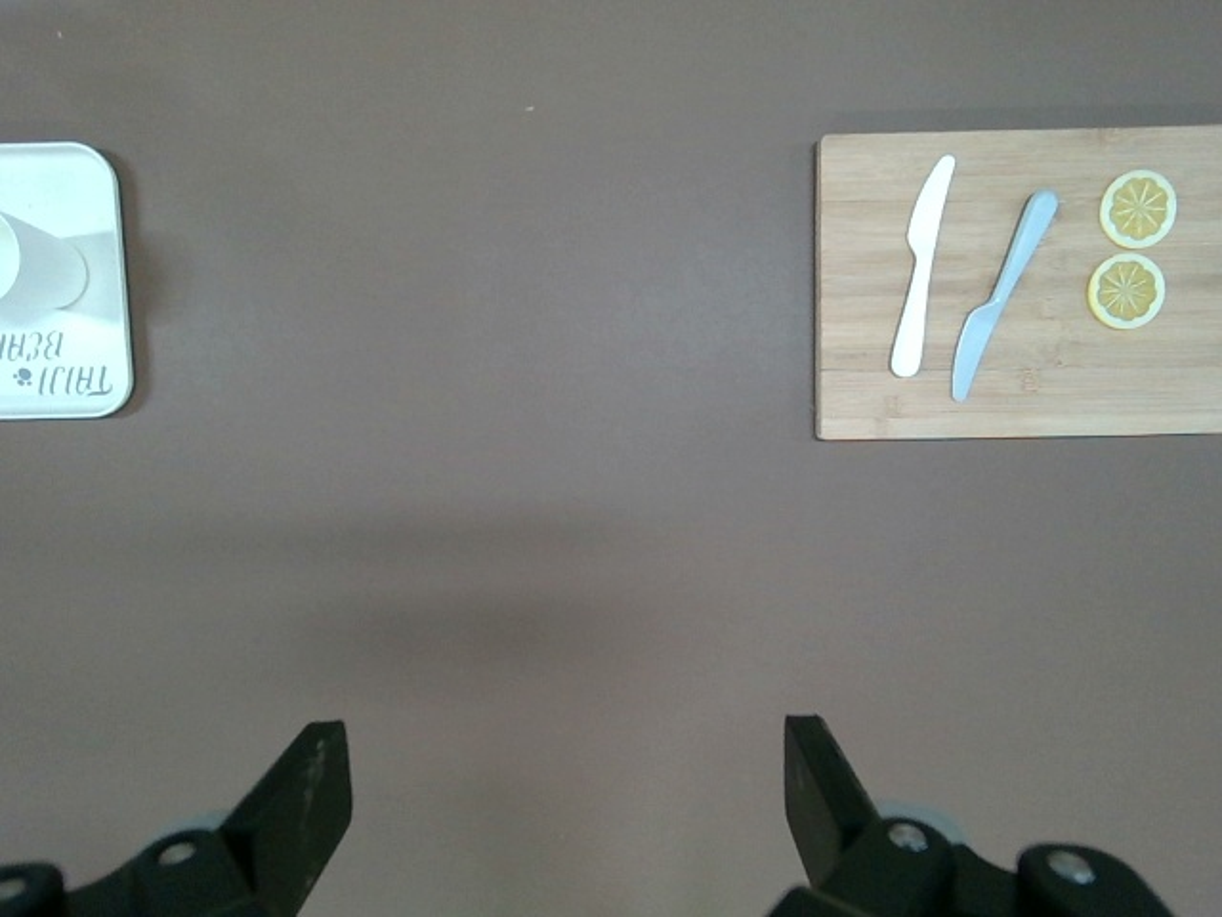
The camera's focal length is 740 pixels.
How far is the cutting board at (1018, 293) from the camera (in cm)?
57.9
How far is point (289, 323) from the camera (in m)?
0.608
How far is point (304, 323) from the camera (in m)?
0.608
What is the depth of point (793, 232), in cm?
59.2
